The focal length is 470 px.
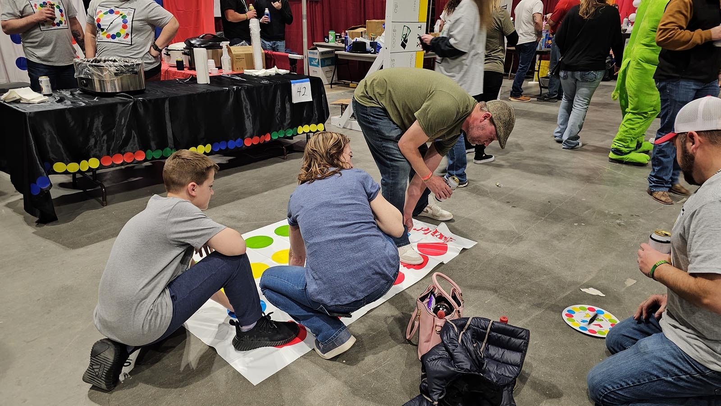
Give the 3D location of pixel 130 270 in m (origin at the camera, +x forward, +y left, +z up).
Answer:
(1.61, 0.78, -0.23)

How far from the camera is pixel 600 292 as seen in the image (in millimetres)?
2420

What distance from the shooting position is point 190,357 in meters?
1.92

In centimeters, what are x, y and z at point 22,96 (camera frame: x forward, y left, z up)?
(306, 219, 69)

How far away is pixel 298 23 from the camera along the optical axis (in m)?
8.48

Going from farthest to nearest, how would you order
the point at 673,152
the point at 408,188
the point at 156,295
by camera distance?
1. the point at 673,152
2. the point at 408,188
3. the point at 156,295

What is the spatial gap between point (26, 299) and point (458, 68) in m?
3.20

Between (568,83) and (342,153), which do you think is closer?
(342,153)

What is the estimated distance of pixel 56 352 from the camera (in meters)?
1.92

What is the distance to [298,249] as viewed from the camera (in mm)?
2078

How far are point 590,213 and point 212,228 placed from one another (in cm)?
276

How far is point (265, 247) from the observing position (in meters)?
2.81

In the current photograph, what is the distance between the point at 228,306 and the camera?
6.60 feet

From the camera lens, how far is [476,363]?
171cm

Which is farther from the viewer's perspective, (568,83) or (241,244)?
(568,83)

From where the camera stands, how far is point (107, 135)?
3.23 metres

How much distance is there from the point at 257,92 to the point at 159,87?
773 mm

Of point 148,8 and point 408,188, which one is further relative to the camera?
point 148,8

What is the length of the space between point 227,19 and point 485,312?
5023 mm

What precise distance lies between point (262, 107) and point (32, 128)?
66.1 inches

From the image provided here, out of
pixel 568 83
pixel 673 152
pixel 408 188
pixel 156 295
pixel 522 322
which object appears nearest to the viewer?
pixel 156 295

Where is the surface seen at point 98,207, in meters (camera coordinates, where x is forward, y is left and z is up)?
(3.36, 1.87, -0.03)

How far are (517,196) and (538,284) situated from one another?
1331 millimetres
